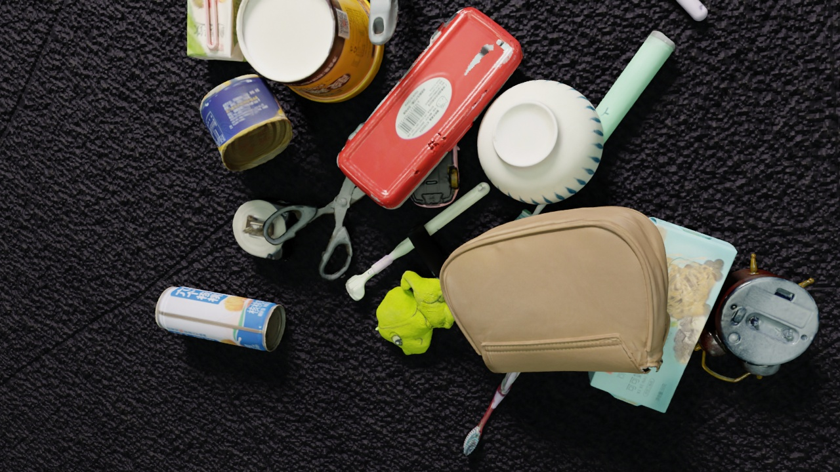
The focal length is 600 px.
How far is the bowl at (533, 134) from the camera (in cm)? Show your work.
Opposite edges: (476, 141), (604, 141)
Real size ≈ 11.7 cm
Size in the image = 604 − 476 = 128 px
Depth = focal length × real size ÷ size in the image = 600 × 11.7 ÷ 128 = 54.8 cm
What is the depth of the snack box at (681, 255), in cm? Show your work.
Opposite edges: (697, 231), (628, 403)
Real size ≈ 17.8 cm
Size in the image = √((697 − 628)² + (403 − 231)²) = 185 px
Depth = focal length × real size ÷ size in the image = 600 × 17.8 ÷ 185 = 57.7 cm
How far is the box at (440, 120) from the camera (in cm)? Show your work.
Opposite edges: (497, 25), (361, 191)
Real size ≈ 20.5 cm
Size in the image = √((497 − 361)² + (191 − 25)²) = 215 px
Depth = focal length × real size ÷ size in the image = 600 × 20.5 ÷ 215 = 57.2 cm
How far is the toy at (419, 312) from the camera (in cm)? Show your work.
Opposite edges: (438, 278), (386, 340)
Real size ≈ 8.5 cm
Size in the image = √((438 − 386)² + (340 − 278)²) = 81 px
Depth = focal length × real size ÷ size in the image = 600 × 8.5 ÷ 81 = 63.0 cm
